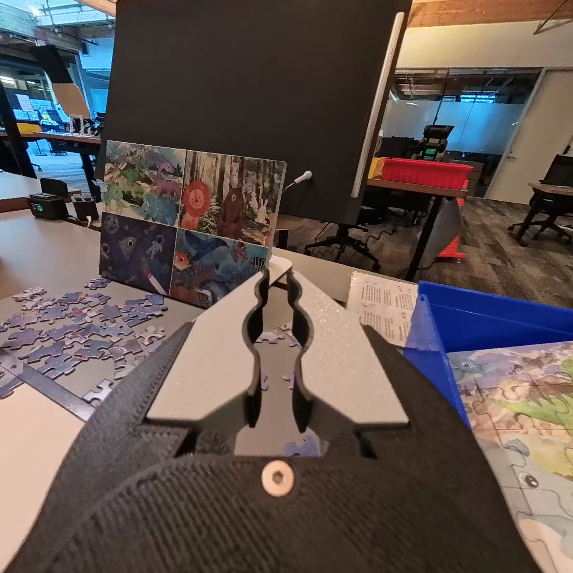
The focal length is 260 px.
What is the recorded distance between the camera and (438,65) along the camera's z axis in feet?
17.11

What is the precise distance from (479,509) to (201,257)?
0.39m

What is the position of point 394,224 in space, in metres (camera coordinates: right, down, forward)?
(1.493, -0.849, 3.730)

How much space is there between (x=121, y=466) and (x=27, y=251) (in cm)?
67.3

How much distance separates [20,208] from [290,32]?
0.87 meters

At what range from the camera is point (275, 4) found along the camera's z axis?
14.45 inches

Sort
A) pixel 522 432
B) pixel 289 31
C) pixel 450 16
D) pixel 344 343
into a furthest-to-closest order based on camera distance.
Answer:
pixel 450 16 → pixel 289 31 → pixel 522 432 → pixel 344 343

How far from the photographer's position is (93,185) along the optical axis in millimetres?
2619

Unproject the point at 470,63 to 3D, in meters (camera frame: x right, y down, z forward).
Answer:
(3.341, -4.050, 5.055)

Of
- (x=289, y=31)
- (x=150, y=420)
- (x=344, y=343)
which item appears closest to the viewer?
(x=150, y=420)

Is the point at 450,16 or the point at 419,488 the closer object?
the point at 419,488

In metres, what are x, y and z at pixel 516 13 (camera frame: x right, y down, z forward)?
(3.633, -4.313, 4.453)

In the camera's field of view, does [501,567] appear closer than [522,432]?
Yes

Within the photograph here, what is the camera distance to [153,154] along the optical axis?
39.7 cm

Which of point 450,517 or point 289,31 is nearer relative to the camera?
point 450,517

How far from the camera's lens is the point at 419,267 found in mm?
2330

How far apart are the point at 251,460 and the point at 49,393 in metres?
0.31

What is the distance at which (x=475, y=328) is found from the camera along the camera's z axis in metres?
0.32

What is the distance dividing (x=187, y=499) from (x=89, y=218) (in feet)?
2.73

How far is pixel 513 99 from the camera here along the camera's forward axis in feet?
17.17

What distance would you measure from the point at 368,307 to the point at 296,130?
11.34 inches

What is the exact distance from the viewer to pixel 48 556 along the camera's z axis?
4.1cm

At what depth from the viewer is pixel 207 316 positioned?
0.318 ft
